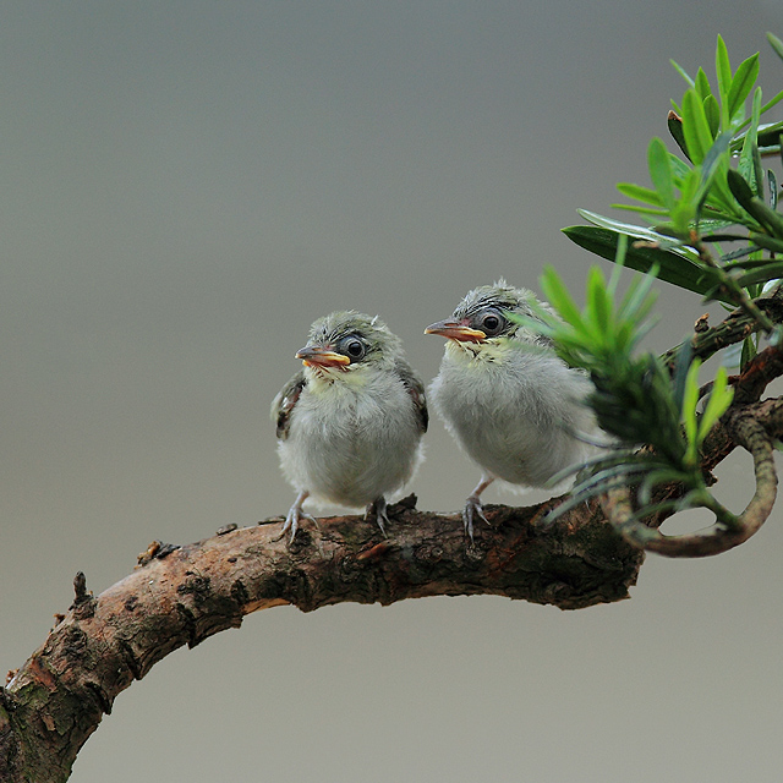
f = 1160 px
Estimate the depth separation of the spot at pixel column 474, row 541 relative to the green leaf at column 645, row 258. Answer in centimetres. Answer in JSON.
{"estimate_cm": 6.6}
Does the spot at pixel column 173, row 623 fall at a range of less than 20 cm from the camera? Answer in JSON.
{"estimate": false}
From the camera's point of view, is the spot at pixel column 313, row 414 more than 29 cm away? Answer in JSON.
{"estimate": true}
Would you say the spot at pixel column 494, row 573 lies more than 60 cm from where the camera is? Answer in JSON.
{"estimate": false}
